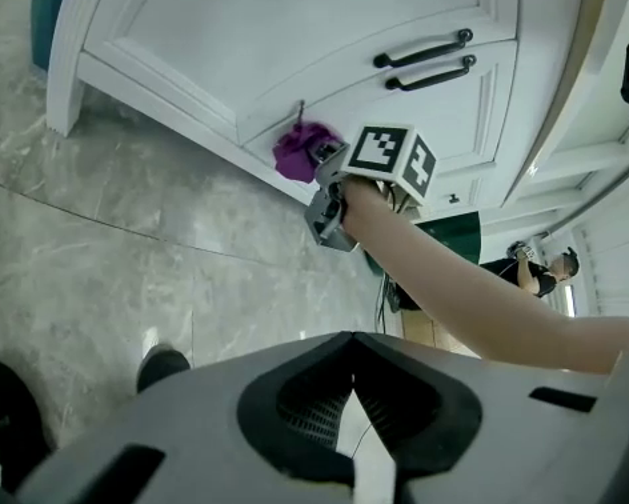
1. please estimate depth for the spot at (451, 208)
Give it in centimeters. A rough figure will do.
It's about 55cm away.
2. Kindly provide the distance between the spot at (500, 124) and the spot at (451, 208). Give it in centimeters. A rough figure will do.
My estimate is 37cm.
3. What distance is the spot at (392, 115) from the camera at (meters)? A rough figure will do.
Depth: 0.25m.
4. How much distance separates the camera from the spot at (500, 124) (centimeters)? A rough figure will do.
That's 22cm.
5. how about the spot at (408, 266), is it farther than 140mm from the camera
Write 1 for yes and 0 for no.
1
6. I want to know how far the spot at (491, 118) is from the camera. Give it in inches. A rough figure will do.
It's roughly 8in from the lens.
